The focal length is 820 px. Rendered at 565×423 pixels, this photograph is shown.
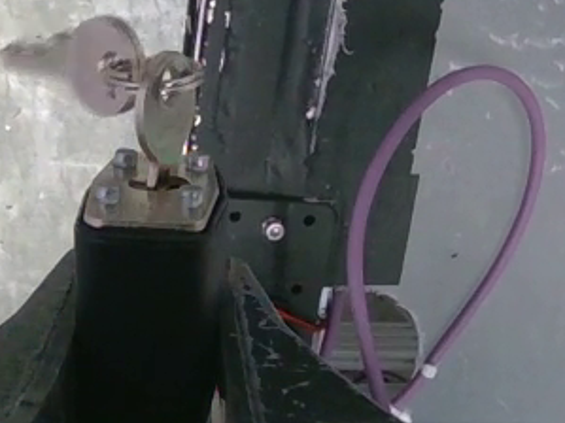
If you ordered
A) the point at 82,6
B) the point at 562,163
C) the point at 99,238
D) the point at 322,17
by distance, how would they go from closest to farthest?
the point at 99,238
the point at 82,6
the point at 322,17
the point at 562,163

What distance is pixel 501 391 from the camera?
51.8 cm

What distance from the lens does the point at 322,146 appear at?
426 mm

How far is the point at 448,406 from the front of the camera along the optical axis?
510 millimetres

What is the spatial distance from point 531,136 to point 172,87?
379 millimetres

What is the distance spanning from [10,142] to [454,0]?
0.760ft

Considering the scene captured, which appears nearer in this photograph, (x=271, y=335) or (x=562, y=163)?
(x=271, y=335)

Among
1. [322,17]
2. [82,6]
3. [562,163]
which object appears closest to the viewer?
[82,6]

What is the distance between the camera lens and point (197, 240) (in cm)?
10.0

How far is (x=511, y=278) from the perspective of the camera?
489mm

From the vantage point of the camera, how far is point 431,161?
44.5 cm

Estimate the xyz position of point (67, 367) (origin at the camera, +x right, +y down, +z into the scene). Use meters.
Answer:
(-0.026, 0.019, 0.099)

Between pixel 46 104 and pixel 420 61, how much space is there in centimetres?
18.9

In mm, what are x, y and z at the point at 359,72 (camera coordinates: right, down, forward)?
(38, -70, 416)

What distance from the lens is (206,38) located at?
15.44 inches

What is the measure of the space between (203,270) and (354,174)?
13.31 inches

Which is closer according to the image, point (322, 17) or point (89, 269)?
point (89, 269)

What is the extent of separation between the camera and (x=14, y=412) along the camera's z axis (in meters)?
0.078

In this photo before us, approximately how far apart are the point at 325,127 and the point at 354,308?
0.346 ft

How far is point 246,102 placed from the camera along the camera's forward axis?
409 mm

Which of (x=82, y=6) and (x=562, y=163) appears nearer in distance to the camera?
(x=82, y=6)

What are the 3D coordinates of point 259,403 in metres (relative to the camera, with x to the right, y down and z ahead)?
(-0.002, 0.019, 0.083)

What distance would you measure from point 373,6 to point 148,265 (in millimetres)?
329
